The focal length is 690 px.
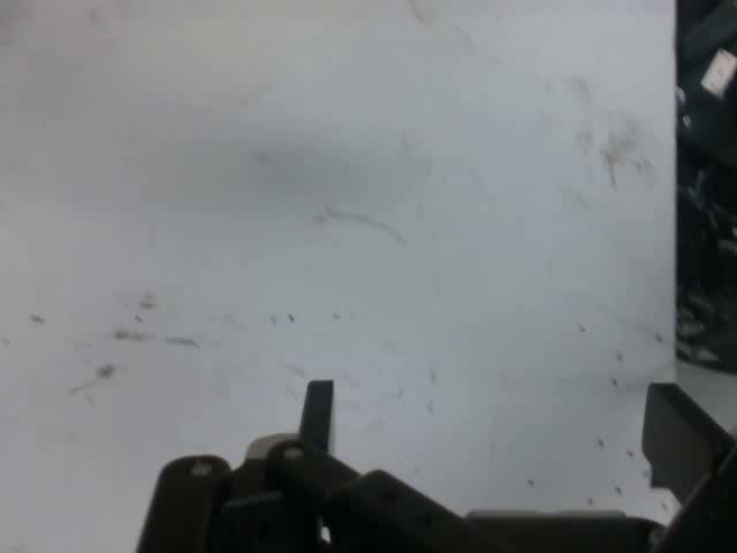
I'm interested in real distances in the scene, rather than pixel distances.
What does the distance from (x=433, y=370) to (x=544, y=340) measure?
6.3 centimetres

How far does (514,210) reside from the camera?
39.0 centimetres

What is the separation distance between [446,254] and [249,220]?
11.1cm

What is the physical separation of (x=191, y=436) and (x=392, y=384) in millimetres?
112

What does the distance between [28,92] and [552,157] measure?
0.291 meters

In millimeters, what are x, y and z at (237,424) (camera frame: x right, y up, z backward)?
(-71, -81, -380)

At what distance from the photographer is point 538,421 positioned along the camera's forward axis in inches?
15.14

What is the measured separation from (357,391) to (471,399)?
0.063 m

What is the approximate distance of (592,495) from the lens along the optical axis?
1.259ft

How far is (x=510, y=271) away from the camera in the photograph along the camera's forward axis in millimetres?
388

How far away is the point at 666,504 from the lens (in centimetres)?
38.4

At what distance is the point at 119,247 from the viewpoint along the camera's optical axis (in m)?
0.382

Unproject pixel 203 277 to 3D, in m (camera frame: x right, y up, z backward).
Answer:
(-0.091, -0.001, -0.383)

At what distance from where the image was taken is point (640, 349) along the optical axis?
15.27 inches

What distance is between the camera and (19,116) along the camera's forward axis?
1.260ft

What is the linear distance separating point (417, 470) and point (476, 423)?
0.041 m

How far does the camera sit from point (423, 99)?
0.391 m

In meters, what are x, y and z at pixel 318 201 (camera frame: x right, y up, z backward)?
(-0.028, 0.042, -0.387)
